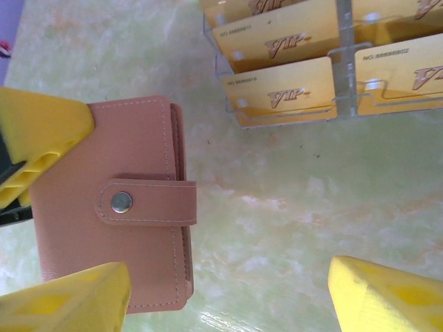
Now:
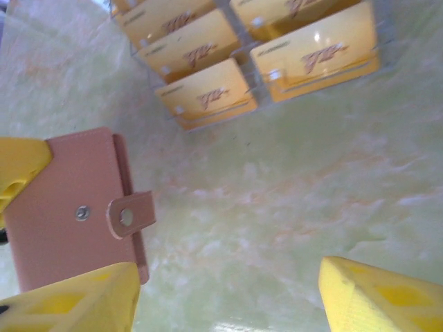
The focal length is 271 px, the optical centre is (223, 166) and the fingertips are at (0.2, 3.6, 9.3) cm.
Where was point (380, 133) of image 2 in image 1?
out of view
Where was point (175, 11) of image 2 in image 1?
out of view
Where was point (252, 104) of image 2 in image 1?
[333, 112]
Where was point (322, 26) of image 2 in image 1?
out of view
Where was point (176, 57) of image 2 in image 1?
[256, 42]
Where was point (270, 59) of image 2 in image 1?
[376, 66]
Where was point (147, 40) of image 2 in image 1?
[225, 17]
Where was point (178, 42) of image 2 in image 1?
[264, 26]
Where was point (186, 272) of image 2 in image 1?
[221, 284]
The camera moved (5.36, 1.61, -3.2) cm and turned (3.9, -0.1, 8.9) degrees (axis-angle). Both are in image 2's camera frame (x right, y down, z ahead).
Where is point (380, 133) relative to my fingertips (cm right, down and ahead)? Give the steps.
In image 1: out of view, so can't triangulate
Depth ≈ 20.2 cm
Right of the camera ≈ 11.9 cm
Down from the camera ≈ -2.5 cm
Offset = (right, down, depth) - fingertips = (11.9, -2.5, 20.2) - (0.2, 3.6, 9.3) = (11.7, -6.1, 10.9) cm
Would the fingertips close on that exact spot? no
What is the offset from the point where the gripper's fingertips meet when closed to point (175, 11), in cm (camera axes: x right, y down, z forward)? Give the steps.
In image 1: out of view, so can't triangulate
Depth ≈ 21.7 cm
Right of the camera ≈ -3.9 cm
Down from the camera ≈ -12.6 cm
Offset = (right, down, depth) - fingertips = (-3.9, -12.6, 21.7) - (0.2, 3.6, 9.3) = (-4.1, -16.2, 12.4) cm
Would the fingertips close on that exact spot? no
